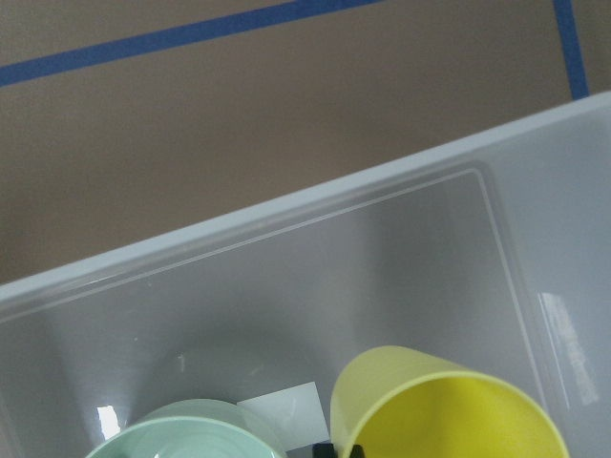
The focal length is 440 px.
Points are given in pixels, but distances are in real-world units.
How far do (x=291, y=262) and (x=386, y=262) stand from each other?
0.051 m

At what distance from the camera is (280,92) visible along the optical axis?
0.233 m

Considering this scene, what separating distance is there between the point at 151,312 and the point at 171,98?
11.3 cm

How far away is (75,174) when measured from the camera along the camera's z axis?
0.753ft

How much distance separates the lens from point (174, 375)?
0.239 meters

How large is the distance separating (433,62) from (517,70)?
47 millimetres

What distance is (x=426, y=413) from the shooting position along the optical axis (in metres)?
0.218

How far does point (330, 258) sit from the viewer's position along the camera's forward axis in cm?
23.9

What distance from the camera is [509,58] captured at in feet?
0.784

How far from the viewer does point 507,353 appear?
248mm

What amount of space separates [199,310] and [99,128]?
10.8 cm

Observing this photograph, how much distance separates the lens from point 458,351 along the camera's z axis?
0.806 feet

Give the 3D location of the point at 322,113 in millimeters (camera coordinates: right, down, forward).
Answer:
(9, -63, 235)

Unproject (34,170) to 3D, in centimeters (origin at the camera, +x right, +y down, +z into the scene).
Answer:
(-14.0, -3.2, 22.8)

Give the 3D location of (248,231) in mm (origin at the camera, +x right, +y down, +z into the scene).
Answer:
(-30, 0, 235)

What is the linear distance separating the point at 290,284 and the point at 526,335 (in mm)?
135

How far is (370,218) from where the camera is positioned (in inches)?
9.40

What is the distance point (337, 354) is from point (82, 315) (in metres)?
0.137
